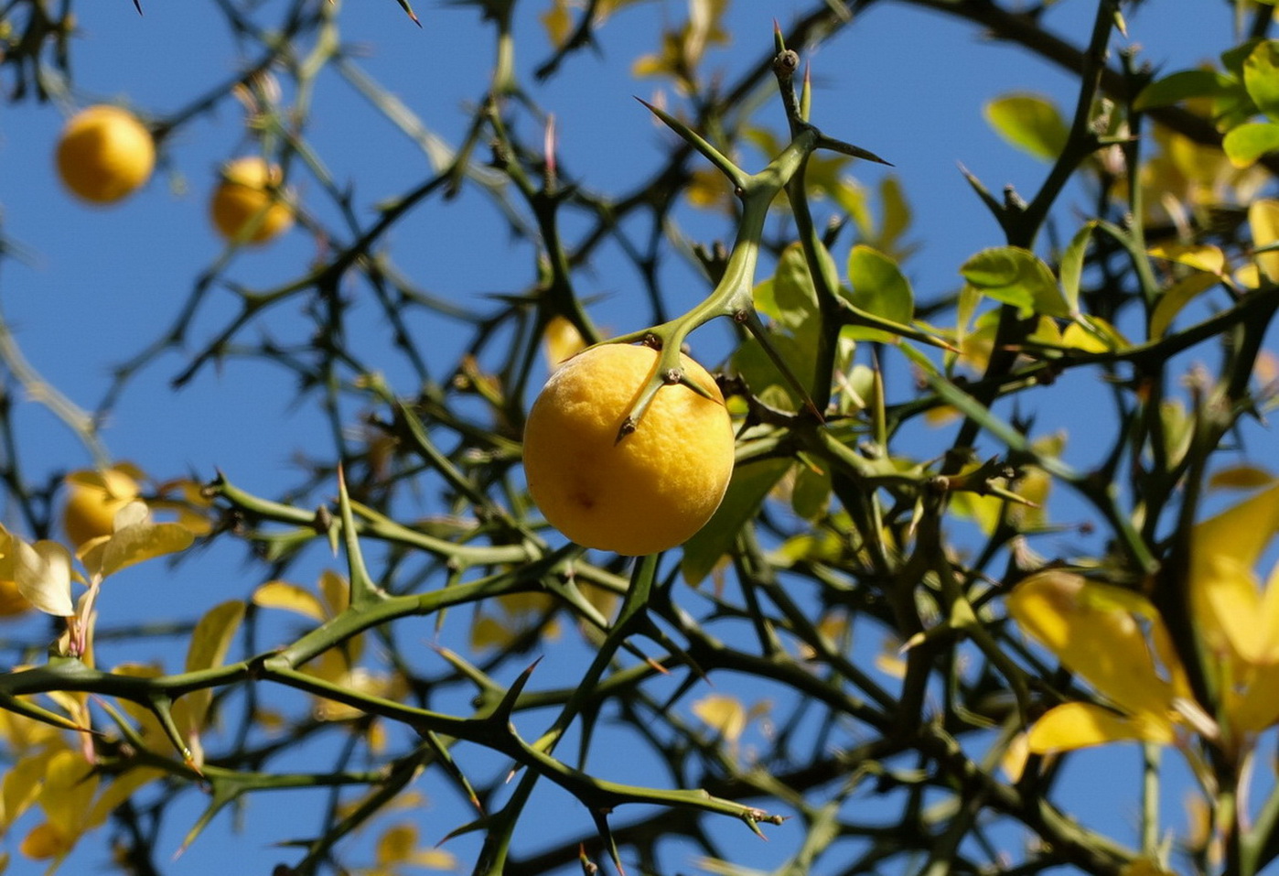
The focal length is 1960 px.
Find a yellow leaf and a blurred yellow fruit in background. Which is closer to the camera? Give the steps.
Yellow leaf: pixel (1096, 637), depth ≈ 31.9 cm
Blurred yellow fruit in background: pixel (105, 154), depth ≈ 89.0 cm
Compare the depths: 31.9 < 89.0
Closer: yellow leaf
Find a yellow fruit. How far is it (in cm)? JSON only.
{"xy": [629, 467], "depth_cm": 33.2}
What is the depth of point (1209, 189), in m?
0.711
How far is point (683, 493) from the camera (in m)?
0.337
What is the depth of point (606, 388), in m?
0.335
